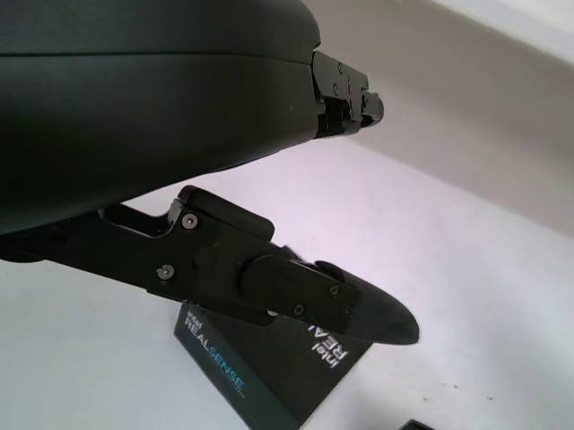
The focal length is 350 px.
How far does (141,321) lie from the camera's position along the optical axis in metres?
0.207

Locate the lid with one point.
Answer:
(242, 377)

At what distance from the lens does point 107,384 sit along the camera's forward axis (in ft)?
0.618

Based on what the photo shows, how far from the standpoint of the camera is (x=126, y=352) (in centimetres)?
19.8

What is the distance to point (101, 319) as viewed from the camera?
0.202m

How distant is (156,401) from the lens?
0.625 feet

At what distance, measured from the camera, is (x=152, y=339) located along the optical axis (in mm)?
204

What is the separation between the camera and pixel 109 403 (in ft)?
0.606

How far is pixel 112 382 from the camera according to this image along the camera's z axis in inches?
7.46
